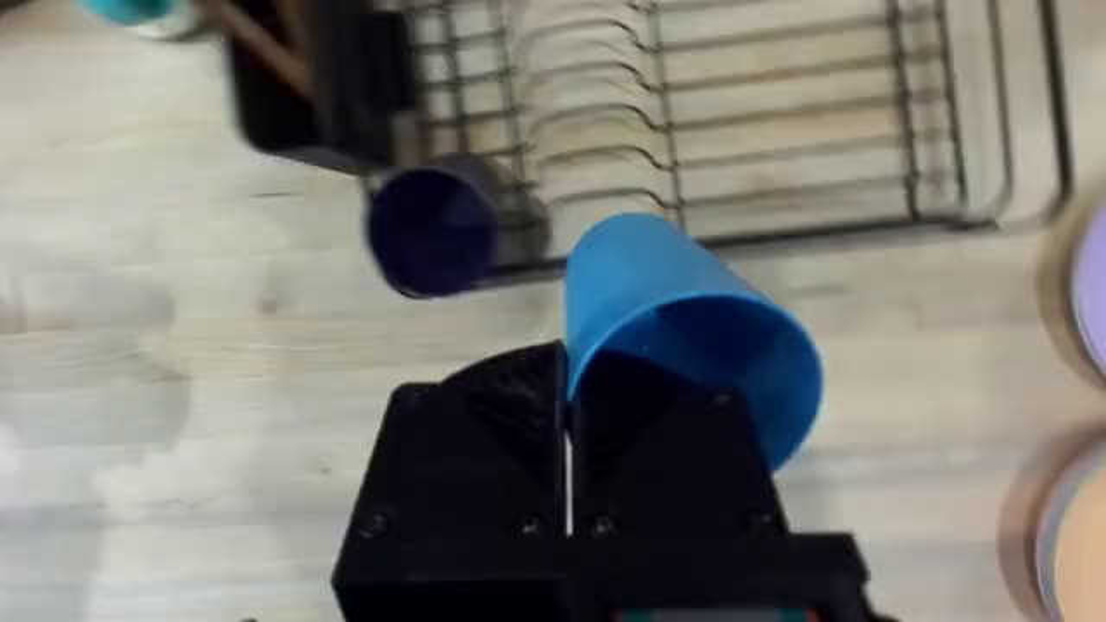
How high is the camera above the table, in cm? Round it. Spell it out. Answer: Forty-six centimetres
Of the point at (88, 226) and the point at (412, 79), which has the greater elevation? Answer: The point at (412, 79)
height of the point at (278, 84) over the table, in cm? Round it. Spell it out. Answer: Nine centimetres
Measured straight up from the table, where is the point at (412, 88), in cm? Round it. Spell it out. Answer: Three centimetres
